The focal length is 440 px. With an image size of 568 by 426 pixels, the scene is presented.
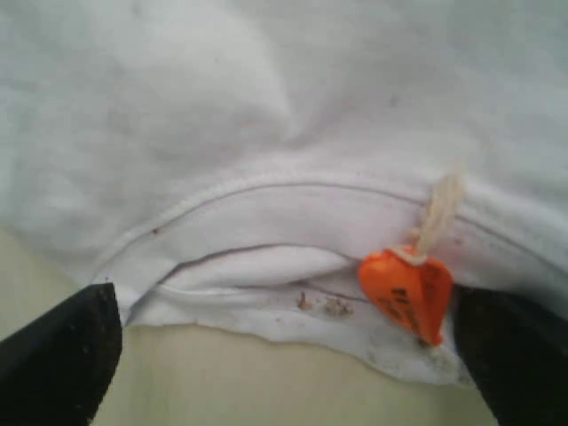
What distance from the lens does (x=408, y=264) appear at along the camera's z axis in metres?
0.106

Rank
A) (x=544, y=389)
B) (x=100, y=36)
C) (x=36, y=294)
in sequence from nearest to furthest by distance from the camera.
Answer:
(x=544, y=389) < (x=100, y=36) < (x=36, y=294)

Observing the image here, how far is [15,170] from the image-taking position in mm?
150

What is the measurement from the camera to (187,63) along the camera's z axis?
110mm

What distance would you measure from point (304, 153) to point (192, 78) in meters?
0.034

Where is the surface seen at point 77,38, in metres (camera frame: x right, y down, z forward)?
(-0.055, -0.042, 0.119)

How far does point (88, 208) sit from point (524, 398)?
13.0 centimetres

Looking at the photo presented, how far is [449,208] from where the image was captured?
0.330 feet

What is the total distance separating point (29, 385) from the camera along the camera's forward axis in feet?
0.265

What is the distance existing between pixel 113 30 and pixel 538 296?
0.122m

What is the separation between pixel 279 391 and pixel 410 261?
0.270 ft

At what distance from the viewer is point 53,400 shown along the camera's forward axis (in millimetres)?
89

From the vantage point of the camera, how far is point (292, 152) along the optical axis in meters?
0.116

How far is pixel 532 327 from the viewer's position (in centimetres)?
8.8

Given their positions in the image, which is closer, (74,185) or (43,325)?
(43,325)

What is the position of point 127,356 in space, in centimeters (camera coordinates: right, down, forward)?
(-5.9, 6.2, 16.8)

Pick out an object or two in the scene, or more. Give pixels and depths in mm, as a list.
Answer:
- orange tag [407,292]: 107 mm

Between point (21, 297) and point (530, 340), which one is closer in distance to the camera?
point (530, 340)
